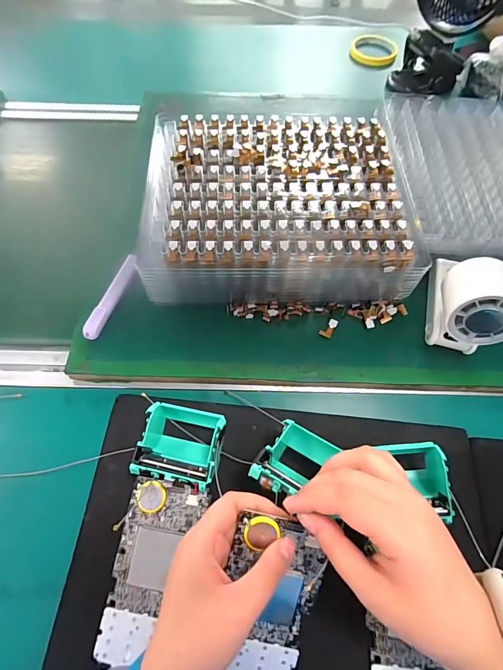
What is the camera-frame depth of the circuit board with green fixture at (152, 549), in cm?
29.8
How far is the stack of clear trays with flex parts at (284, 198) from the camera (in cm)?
41.2
